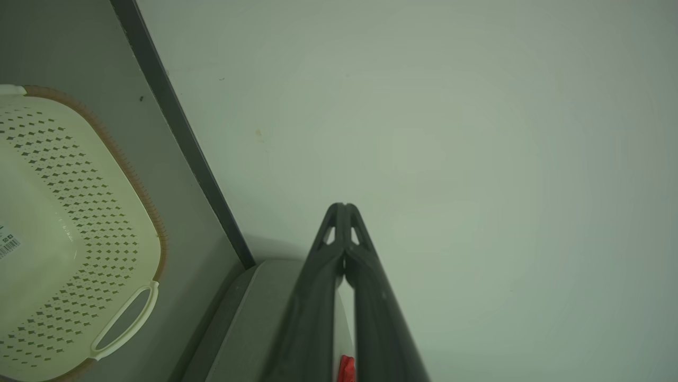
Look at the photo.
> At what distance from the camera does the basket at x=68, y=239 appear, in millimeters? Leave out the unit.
371
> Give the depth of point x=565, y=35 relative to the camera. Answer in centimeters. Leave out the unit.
39
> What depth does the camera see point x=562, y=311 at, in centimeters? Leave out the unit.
71
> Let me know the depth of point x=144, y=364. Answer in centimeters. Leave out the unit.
50
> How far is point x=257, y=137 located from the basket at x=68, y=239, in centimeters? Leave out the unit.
36
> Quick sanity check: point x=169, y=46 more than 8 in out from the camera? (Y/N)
Y.
